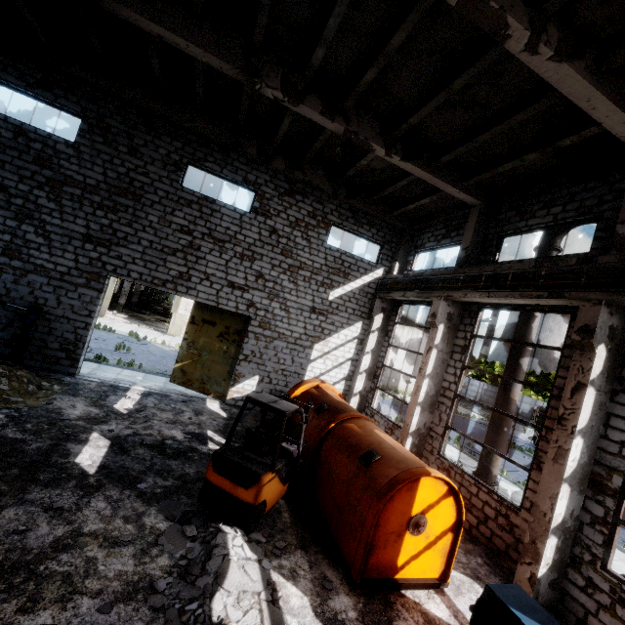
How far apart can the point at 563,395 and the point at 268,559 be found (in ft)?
22.4

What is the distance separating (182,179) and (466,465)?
1907 cm

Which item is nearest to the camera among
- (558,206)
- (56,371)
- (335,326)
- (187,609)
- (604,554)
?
(187,609)

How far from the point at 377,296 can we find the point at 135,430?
35.6 feet

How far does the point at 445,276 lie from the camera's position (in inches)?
429

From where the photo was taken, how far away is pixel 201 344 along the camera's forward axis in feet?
45.6

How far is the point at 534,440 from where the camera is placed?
1078 inches

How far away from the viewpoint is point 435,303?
11.0 metres

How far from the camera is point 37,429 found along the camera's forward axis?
753cm

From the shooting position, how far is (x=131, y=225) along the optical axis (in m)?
11.7

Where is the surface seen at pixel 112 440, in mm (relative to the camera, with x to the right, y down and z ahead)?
(-5172, 3326, 8094)

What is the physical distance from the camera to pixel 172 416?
10445 millimetres

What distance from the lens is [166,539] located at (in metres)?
5.41

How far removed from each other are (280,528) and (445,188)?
36.5 ft

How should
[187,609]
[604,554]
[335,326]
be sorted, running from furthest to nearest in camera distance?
1. [335,326]
2. [604,554]
3. [187,609]

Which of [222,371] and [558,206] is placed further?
[222,371]

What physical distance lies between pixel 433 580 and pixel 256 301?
10.4m

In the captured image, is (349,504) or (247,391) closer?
(349,504)

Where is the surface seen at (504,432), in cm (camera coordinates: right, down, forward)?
(593, 370, 966)

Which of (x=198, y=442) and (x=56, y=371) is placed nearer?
(x=198, y=442)

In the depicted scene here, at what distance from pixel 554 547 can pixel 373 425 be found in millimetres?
4237

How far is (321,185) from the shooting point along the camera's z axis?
13578mm

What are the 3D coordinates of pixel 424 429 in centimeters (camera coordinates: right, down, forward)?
(387, 404, 1081)
